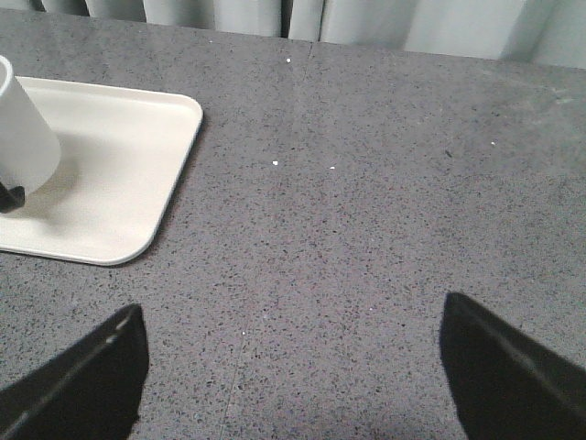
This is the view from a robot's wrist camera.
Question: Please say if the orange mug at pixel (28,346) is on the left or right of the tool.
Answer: not in the image

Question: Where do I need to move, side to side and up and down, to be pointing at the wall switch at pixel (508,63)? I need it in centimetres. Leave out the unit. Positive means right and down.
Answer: wall switch not visible

